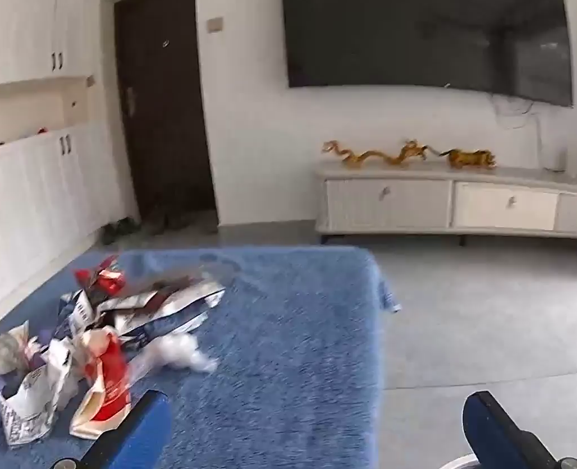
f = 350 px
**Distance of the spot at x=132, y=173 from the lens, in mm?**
2558 millimeters

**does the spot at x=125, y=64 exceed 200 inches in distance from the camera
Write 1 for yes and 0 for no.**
0

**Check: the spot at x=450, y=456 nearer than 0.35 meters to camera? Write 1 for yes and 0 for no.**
0

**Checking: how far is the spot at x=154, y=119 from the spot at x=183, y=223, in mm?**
845 millimeters

